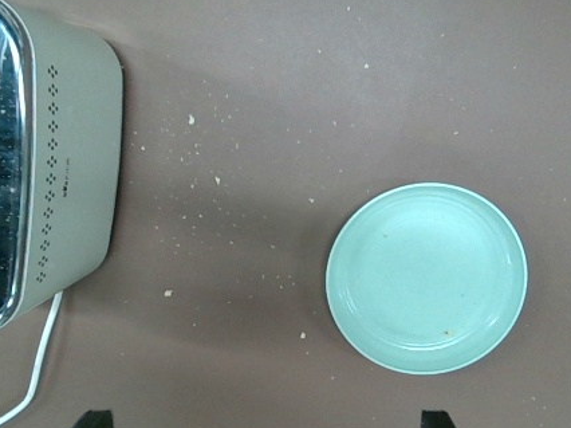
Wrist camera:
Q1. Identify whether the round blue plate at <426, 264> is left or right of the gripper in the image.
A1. Right.

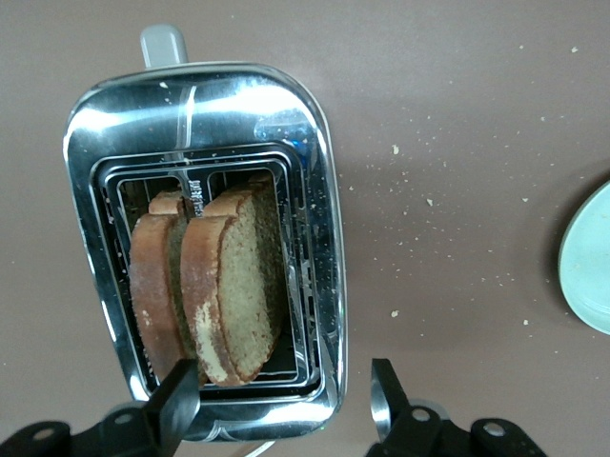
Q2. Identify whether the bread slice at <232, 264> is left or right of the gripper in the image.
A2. Left.

